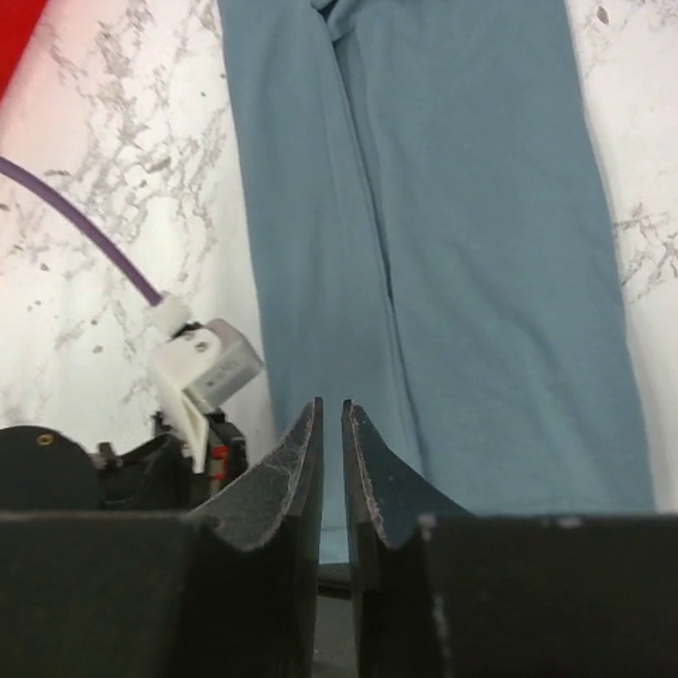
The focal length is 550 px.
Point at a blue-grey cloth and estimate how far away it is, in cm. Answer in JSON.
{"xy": [432, 240], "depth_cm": 38.6}
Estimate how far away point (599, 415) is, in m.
0.34
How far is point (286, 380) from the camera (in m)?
0.41
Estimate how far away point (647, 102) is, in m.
0.35
